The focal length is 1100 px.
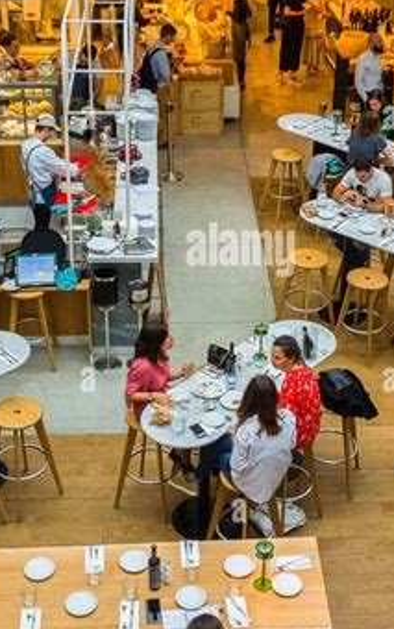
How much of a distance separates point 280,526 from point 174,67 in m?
8.05

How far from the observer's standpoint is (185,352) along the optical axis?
917 cm

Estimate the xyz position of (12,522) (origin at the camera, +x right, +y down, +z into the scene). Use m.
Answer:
(-1.22, 1.38, 7.36)

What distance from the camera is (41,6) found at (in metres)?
15.6

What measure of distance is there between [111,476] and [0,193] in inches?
187

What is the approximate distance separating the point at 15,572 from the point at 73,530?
1.55 meters

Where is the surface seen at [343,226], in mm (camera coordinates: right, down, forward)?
(1228, -739, 9166)

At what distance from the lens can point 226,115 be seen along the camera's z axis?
14.2m

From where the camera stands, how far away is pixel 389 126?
11453 mm

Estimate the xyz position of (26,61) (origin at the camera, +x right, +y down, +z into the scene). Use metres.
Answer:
(-2.04, -3.03, 13.22)

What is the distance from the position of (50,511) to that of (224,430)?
150 centimetres

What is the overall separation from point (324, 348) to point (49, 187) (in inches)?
132

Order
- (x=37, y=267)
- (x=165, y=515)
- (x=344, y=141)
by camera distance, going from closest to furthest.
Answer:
(x=165, y=515)
(x=37, y=267)
(x=344, y=141)

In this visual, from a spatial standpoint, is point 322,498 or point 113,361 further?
point 113,361

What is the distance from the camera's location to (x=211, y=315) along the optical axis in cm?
979

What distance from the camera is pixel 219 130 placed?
13932 millimetres

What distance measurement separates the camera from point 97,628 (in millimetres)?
5385

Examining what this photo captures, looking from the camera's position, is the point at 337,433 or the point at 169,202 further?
the point at 169,202

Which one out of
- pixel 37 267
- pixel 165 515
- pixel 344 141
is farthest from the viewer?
pixel 344 141

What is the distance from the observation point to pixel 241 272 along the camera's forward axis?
416 inches

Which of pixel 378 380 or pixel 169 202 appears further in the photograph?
pixel 169 202

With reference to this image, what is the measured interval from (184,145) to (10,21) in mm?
3362

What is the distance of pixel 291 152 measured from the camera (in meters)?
11.5
